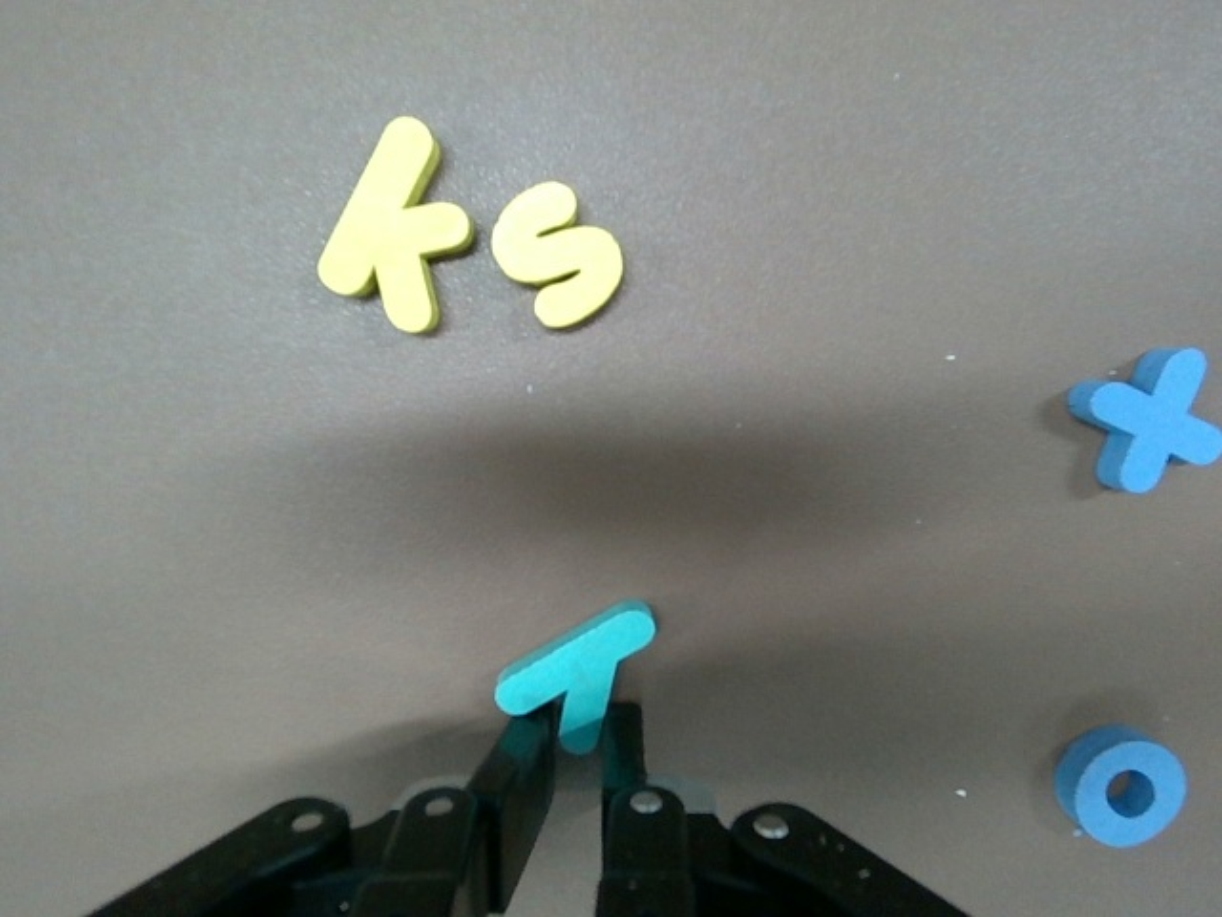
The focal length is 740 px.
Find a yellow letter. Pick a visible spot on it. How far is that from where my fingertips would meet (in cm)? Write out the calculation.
Where the fingertips would meet: at (570, 746), depth: about 16.4 cm
Yellow letter: at (384, 237), depth: about 13.3 cm
Ahead = object depth - fingertip depth = 13.3 - 16.4 = -3.1 cm
Right of the fingertips: about -3.1 cm
Down from the fingertips: about -10.3 cm
Distance = sqrt(ahead^2 + right^2 + down^2) = sqrt((-3.1)^2 + (-3.1)^2 + (-10.3)^2) = 11.2 cm
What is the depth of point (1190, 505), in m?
0.158
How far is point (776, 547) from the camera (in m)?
0.153
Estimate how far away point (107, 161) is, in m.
0.134
